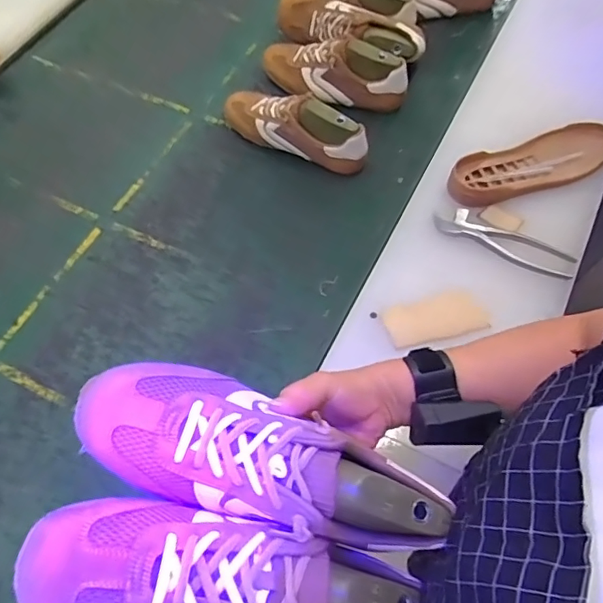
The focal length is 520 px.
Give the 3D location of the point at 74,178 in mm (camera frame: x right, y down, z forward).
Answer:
(-391, -212, 905)

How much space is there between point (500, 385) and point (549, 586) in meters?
0.201

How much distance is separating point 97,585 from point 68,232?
2.216 feet

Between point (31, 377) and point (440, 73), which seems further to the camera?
point (440, 73)

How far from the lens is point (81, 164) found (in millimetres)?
928

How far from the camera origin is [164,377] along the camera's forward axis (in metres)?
0.358

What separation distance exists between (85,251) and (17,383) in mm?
228

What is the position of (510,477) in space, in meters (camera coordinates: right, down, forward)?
(0.116, 0.098, 0.289)

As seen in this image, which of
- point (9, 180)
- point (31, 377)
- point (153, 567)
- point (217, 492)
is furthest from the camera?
point (9, 180)

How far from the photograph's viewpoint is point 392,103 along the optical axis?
92.3 cm

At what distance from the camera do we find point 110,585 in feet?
0.944

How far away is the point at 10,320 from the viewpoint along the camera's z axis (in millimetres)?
767

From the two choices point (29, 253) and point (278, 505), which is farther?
point (29, 253)

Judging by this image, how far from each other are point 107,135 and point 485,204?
67.6 cm

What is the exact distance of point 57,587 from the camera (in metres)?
0.278

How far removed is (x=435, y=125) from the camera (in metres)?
0.949

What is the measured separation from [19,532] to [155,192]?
0.535 metres

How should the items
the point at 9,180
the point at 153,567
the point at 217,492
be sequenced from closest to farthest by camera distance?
the point at 153,567 → the point at 217,492 → the point at 9,180

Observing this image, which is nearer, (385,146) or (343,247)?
(343,247)

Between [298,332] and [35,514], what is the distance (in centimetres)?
39.8

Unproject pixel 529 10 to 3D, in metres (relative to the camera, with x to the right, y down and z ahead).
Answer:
(0.451, -0.575, 1.046)

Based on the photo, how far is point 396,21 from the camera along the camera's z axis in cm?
93.7

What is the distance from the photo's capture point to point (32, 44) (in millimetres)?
1109
